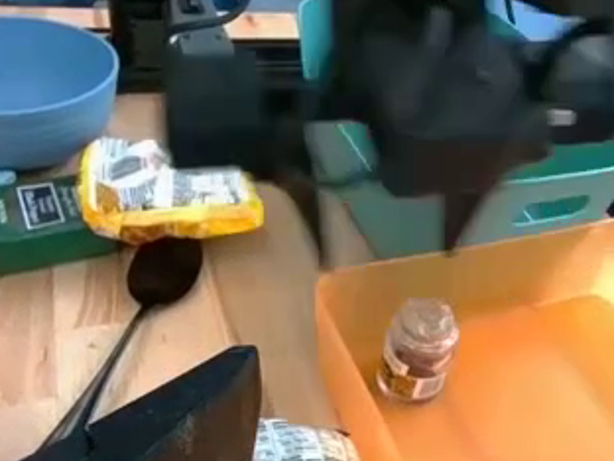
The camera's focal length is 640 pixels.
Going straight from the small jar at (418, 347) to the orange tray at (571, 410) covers 0.121 meters.
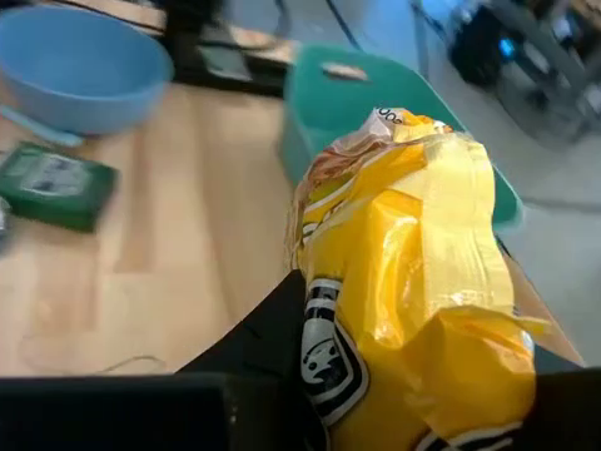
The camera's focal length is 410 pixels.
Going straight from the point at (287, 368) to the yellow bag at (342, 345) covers 0.010 meters.
